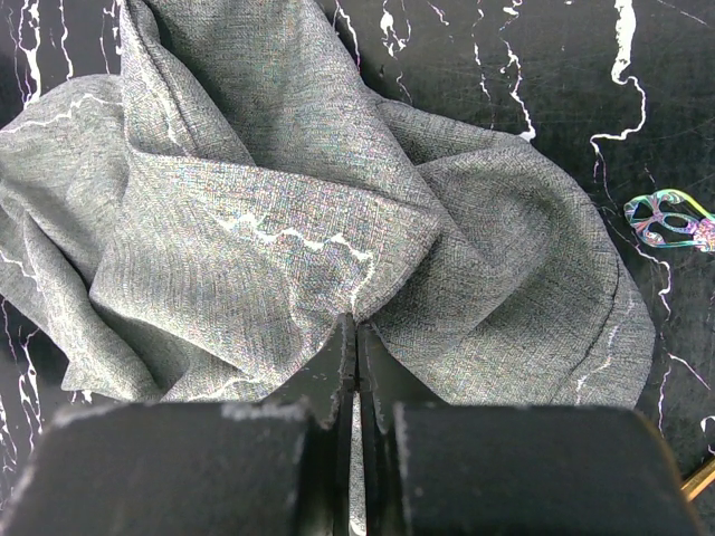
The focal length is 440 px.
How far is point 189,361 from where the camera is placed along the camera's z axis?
24.2 centimetres

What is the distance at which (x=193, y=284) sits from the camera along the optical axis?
0.704ft

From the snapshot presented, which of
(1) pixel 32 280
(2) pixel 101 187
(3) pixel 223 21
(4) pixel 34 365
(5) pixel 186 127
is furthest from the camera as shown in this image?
(4) pixel 34 365

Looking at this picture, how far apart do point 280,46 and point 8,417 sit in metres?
0.370

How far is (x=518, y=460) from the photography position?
3.1 centimetres

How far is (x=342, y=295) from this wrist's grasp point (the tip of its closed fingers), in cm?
1.8

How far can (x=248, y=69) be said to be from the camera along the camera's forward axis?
0.215 m

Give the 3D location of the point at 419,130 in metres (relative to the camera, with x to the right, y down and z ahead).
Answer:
(0.024, -0.059, 0.181)

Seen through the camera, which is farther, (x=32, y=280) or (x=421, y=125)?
(x=32, y=280)

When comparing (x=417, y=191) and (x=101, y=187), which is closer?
(x=417, y=191)

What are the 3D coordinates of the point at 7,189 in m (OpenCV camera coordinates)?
(-0.246, -0.058, 0.300)

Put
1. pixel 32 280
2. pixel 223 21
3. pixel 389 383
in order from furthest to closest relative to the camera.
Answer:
pixel 32 280
pixel 223 21
pixel 389 383

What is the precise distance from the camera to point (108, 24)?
0.265 meters

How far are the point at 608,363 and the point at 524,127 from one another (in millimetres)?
95

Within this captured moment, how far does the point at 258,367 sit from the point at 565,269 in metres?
0.135

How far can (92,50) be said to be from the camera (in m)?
0.273

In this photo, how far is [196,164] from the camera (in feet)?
0.573

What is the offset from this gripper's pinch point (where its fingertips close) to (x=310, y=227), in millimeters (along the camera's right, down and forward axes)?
(-17, -36, 12)

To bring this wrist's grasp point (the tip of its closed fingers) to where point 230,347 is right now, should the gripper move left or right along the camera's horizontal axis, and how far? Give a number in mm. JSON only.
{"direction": "left", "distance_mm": 58}

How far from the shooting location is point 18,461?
0.357 meters

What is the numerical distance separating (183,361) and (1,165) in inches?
8.21

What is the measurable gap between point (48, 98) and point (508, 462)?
1.175 ft

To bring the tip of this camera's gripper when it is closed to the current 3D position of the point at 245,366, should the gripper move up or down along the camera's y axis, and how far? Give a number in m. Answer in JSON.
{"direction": "down", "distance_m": 0.024}

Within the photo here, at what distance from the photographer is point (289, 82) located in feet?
0.676

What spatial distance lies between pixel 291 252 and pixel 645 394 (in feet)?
0.473

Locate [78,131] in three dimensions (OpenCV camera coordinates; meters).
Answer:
(-0.183, -0.091, 0.279)

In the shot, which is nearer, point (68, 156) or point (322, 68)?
point (322, 68)
